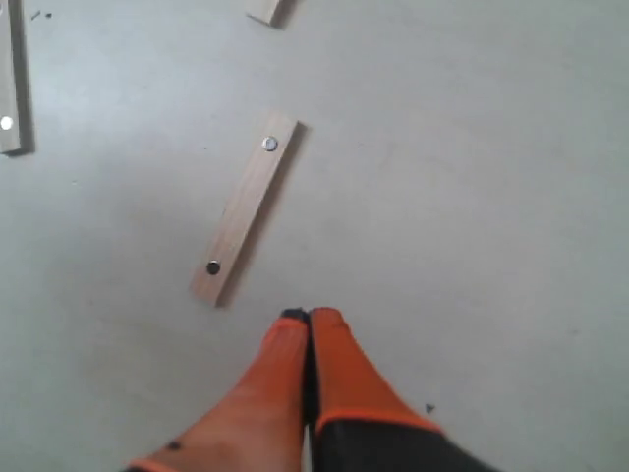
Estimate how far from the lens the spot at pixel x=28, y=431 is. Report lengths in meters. 0.289 meters.
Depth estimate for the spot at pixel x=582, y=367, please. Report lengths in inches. 8.9 inches.
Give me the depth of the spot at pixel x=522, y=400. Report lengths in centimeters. 23.0 centimeters.
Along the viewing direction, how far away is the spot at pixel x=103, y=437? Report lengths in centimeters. 27.7 centimeters.
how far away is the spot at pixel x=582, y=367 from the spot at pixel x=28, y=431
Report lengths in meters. 0.304 meters.
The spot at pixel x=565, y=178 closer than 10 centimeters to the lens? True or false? False.
